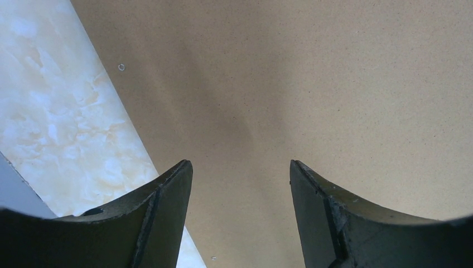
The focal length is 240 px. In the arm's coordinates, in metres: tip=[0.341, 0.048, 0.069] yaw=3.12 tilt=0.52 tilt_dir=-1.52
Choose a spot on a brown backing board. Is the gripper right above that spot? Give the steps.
Brown backing board: at (312, 84)
Where the gripper would land: (243, 136)
Gap right in the image ≈ 0.051 m
Gap up in the image ≈ 0.042 m
Image right, in the arm's axes = (cos(yaw), sin(yaw)) = (cos(3.12), sin(3.12)) = (-1.000, 0.022)
Image up, in the arm's axes = (-sin(yaw), cos(yaw)) = (-0.022, -1.000)
Move = gap right × image right + gap up × image up = 0.051 × (-1.000, 0.022) + 0.042 × (-0.022, -1.000) = (-0.052, -0.041) m
Goal = tip + move = (0.341, 0.048) + (-0.052, -0.041) = (0.289, 0.007) m
Distance to move = √((-0.052)² + (-0.041)²) = 0.066 m
Lined up (within 0.02 m)? 0.066 ≥ 0.02, so no
